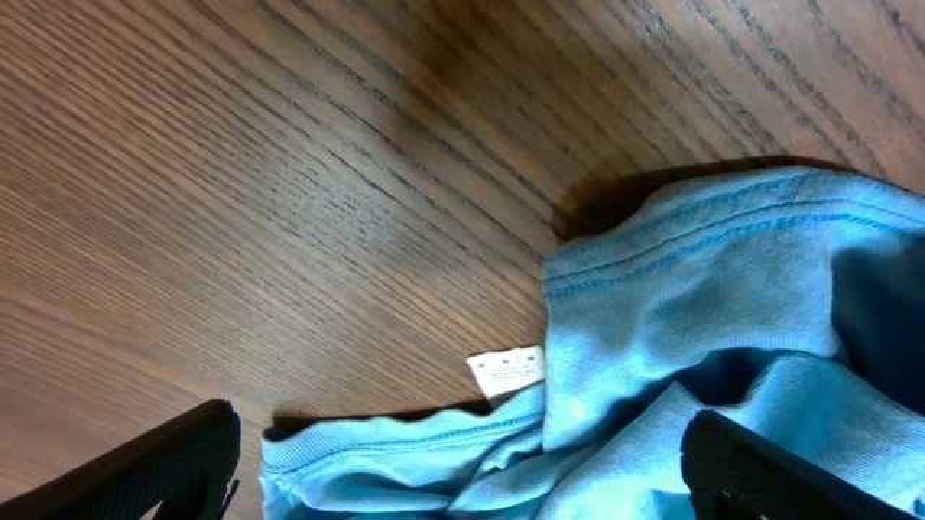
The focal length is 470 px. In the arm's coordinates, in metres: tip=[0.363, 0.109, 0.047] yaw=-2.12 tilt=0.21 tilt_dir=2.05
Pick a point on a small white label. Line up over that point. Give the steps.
Small white label: at (505, 371)
Where the gripper would land: (482, 268)
Offset right in the image ≈ 0.010 m
Offset up in the image ≈ -0.045 m
Image right, in the arm's axes = (cos(yaw), sin(yaw)) = (cos(-2.12), sin(-2.12)) = (-0.522, -0.853)
Image up, in the arm's axes = (-sin(yaw), cos(yaw)) = (0.853, -0.522)
Move = offset right * image right + offset up * image up = 0.010 * (-0.522, -0.853) + (-0.045) * (0.853, -0.522) = (-0.044, 0.015) m
New position = tip + move = (0.363, 0.109) + (-0.044, 0.015) = (0.319, 0.124) m
Distance to move = sqrt((-0.044)^2 + 0.015^2) = 0.046 m
Lined up before the move (within 0.02 m)? 0.046 >= 0.02, so no
